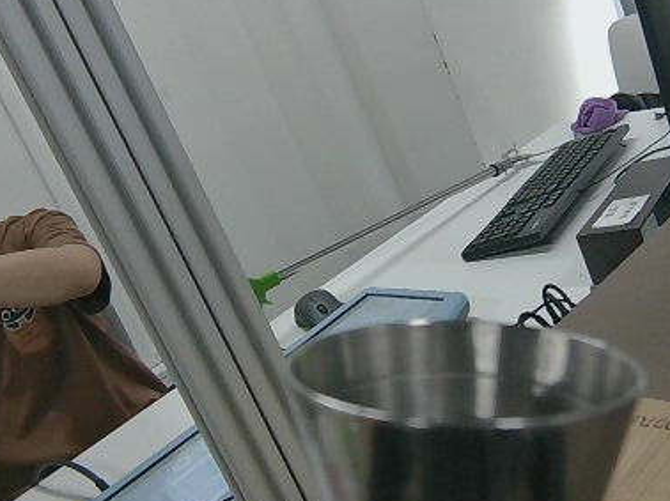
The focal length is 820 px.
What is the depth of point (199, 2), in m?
2.75
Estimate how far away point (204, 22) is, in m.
2.76
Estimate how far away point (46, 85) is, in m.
0.44
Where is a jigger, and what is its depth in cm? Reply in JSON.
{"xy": [461, 441], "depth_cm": 8.4}
